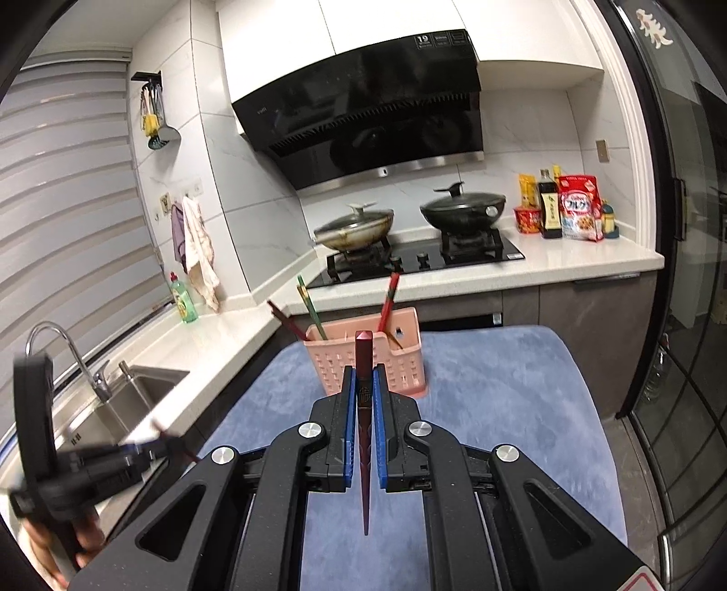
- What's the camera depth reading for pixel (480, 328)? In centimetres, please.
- 81.6 cm
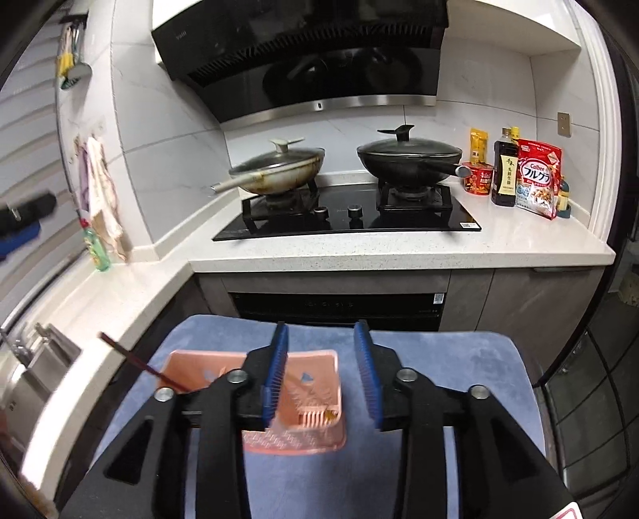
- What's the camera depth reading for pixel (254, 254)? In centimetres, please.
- 59.2 cm
